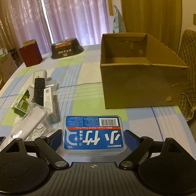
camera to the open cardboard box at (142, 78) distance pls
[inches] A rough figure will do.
9 inches
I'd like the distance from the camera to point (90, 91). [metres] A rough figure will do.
0.36 metres
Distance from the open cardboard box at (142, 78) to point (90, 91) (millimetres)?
183 millimetres
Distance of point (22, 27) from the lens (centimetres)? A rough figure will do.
113 centimetres
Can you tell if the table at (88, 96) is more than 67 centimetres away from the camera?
no
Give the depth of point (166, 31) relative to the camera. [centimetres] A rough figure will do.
63 centimetres
